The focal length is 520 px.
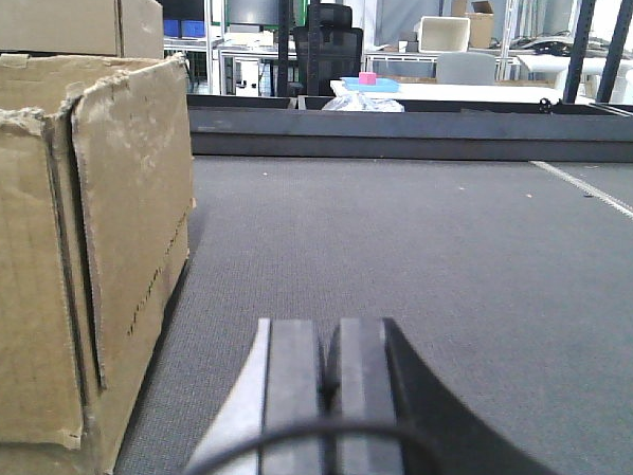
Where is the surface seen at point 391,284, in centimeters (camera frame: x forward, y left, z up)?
(50.2, -7.1, -4.4)

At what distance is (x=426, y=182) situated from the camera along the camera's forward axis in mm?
814

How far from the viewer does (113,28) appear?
87.6 cm

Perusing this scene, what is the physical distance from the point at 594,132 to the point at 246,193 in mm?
646

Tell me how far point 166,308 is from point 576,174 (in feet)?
2.365

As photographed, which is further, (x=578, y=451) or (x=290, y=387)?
(x=578, y=451)

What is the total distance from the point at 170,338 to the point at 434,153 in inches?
26.13

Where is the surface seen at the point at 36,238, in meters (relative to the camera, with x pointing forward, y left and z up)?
(0.221, 0.116, 0.000)

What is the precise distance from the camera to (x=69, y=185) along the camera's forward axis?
225 millimetres

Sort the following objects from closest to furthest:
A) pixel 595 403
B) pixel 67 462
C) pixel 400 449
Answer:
pixel 400 449, pixel 67 462, pixel 595 403

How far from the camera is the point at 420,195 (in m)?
0.754

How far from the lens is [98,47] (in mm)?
881

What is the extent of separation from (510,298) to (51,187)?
399 millimetres

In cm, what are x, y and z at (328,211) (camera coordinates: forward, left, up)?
(68.3, -1.6, 3.5)

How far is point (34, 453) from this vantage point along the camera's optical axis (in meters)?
0.266

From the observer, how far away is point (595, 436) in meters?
0.328

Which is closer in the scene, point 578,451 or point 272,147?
point 578,451

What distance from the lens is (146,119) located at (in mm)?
340

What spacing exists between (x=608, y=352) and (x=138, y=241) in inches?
13.94

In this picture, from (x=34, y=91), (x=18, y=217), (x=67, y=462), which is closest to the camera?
(x=18, y=217)

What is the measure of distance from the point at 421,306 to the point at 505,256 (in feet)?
0.510

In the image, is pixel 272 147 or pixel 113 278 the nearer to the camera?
pixel 113 278

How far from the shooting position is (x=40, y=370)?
24.5cm
